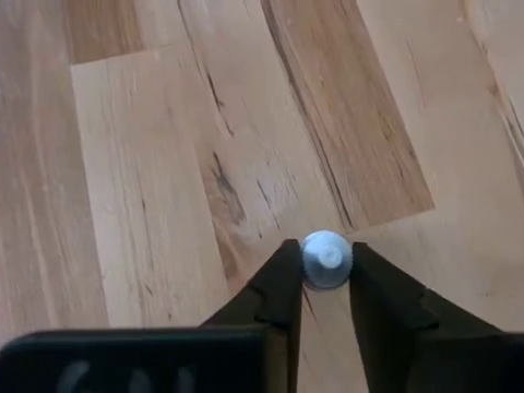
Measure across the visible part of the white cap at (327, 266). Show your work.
True size ≈ 1.6 cm
Endpoints: (324, 230), (330, 289)
Size in pixels = √((330 - 324)² + (289 - 230)²) = 59 px
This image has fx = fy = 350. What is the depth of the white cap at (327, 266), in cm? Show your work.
Depth = focal length × true size / size in pixels = 350 × 1.6 / 59 = 9.5 cm
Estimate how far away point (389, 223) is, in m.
0.142
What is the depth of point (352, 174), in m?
0.146
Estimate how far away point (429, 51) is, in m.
0.163
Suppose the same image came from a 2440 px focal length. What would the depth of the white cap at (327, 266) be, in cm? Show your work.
Depth = focal length × true size / size in pixels = 2440 × 1.6 / 59 = 66.2 cm
